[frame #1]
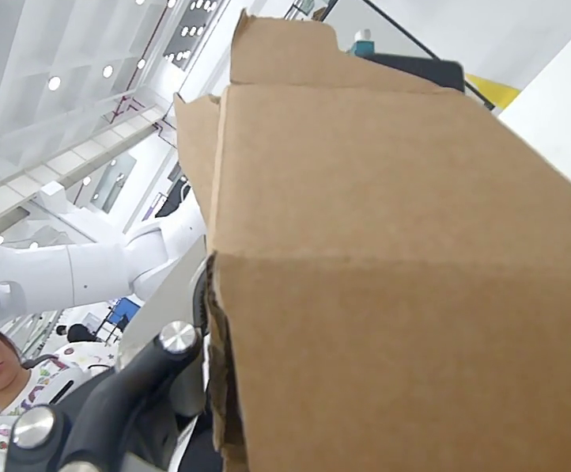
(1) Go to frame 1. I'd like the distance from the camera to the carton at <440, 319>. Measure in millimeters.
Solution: 62 mm
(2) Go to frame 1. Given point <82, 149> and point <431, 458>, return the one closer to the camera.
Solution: point <431, 458>
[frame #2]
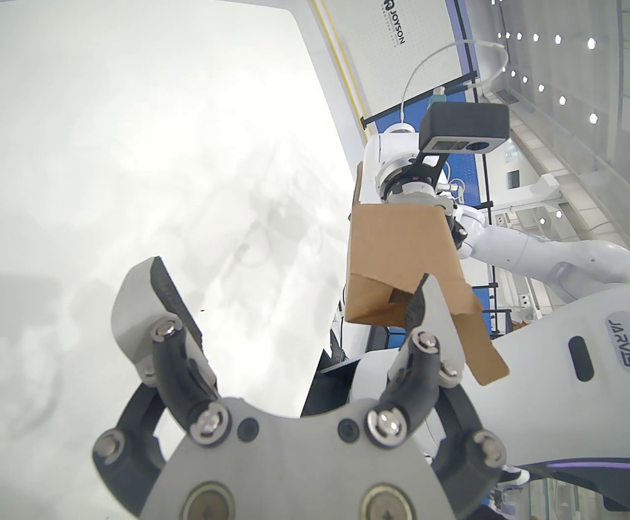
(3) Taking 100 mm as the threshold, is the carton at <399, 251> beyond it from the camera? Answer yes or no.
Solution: yes
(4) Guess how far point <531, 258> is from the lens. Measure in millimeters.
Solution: 435 mm
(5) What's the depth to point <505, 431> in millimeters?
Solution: 346 mm
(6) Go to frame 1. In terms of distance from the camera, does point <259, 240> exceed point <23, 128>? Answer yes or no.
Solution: no
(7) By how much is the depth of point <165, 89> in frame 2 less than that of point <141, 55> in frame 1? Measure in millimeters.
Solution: 6197 mm
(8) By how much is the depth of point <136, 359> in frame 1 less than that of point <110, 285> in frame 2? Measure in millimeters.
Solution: 122 mm
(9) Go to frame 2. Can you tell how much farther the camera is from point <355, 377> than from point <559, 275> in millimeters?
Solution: 204 mm
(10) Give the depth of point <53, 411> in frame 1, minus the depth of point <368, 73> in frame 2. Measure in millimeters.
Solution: -2418 mm
